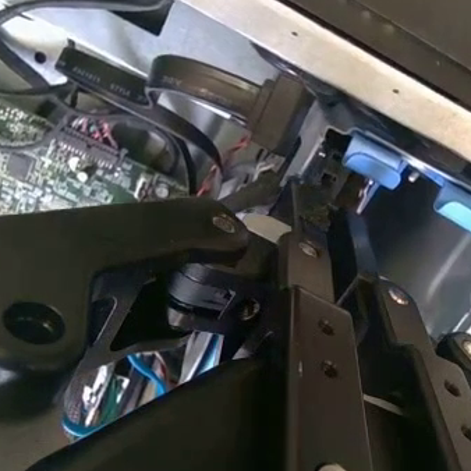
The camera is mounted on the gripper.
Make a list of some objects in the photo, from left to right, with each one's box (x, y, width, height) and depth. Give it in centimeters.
- black cable: [146, 54, 115, 67], 11.0 cm
- black cable: [173, 138, 25, 57], 29.0 cm
- blue plastic clip: [343, 135, 63, 55], 15.0 cm

